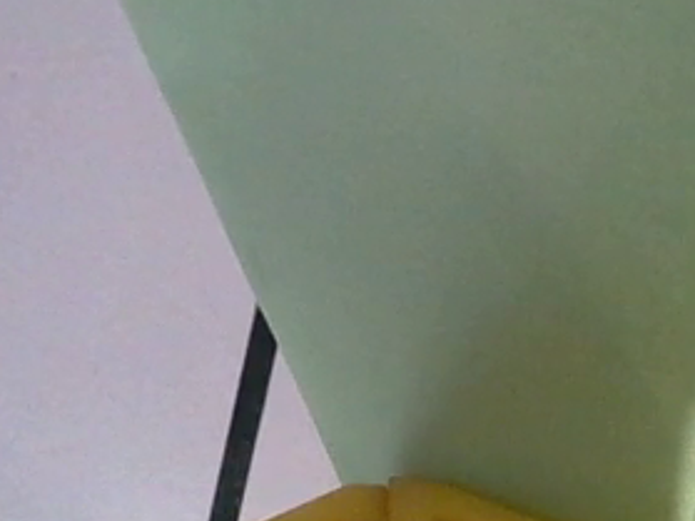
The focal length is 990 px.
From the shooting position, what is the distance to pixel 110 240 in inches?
4.67

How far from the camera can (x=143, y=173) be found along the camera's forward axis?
0.374 feet

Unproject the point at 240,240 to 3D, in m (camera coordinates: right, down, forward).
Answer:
(-0.011, -0.002, 0.106)

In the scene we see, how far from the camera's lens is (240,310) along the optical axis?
0.353 feet

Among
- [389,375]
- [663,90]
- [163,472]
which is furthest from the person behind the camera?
[163,472]

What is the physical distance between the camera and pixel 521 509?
89 millimetres

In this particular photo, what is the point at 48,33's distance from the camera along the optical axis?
4.76 inches

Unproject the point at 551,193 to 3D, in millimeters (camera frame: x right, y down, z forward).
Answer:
(17, -6, 82)

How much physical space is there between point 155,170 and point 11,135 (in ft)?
0.090

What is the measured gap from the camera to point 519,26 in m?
0.081

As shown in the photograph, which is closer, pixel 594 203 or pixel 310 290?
pixel 594 203

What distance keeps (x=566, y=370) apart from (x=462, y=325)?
1.0 centimetres

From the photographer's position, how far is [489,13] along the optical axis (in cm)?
8.2

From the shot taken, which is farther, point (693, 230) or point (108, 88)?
point (108, 88)

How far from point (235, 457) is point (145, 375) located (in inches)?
0.62

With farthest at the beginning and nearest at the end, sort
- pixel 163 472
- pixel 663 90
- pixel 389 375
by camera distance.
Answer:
pixel 163 472 → pixel 389 375 → pixel 663 90

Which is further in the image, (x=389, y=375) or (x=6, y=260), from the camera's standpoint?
(x=6, y=260)

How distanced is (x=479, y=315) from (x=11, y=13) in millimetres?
75

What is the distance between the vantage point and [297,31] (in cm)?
9.5

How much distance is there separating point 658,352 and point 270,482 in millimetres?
47

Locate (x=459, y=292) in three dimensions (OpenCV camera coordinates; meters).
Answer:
(0.010, 0.003, 0.089)

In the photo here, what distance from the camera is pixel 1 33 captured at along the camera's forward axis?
12.6 cm

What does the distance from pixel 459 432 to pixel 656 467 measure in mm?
18
